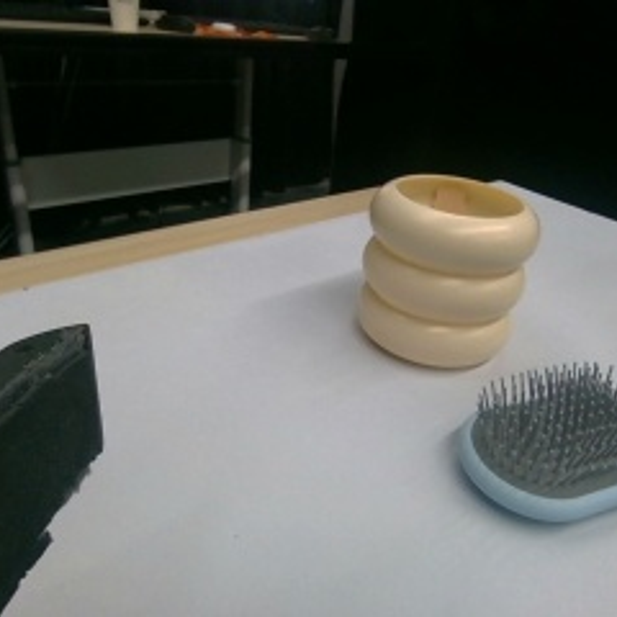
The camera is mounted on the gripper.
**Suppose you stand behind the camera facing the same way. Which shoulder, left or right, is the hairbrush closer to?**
Right.

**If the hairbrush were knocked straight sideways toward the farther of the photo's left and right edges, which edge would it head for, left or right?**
Left.

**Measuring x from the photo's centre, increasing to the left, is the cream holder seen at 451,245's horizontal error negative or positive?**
Negative.

